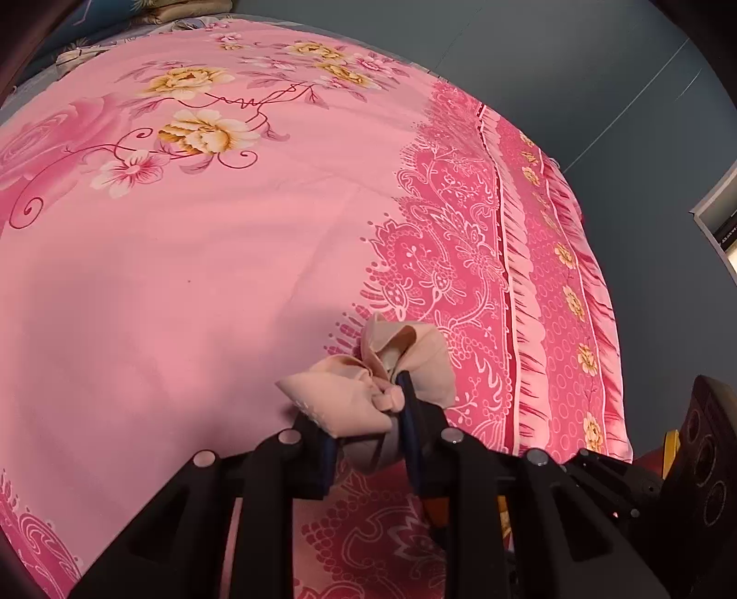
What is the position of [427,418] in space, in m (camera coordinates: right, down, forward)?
(0.020, 0.035, 0.089)

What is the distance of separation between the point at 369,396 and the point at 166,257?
12.8cm

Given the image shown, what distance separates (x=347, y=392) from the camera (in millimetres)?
88

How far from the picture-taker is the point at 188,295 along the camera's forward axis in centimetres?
12.1

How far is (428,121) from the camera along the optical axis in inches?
13.51

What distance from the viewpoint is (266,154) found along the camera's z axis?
7.57 inches

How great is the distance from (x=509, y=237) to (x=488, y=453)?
0.277 m

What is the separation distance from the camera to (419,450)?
73 millimetres

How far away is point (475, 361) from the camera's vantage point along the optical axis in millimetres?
177

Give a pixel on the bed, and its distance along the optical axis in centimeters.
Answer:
(193, 286), 12.4 centimeters

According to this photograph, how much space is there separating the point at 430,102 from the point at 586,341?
1.634 feet

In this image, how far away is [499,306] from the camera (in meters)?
0.216

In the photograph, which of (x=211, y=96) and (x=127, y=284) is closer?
(x=127, y=284)

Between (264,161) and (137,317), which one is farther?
(264,161)

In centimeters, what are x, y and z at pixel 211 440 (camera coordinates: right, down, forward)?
(-6.4, 5.2, 9.5)

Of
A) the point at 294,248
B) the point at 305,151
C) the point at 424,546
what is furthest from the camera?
the point at 305,151

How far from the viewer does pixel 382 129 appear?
277 mm

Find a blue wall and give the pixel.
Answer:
[599, 92]

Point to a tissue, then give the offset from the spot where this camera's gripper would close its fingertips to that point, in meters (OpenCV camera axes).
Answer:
[368, 382], offset (0.000, -0.009, -0.028)

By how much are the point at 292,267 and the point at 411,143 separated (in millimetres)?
233
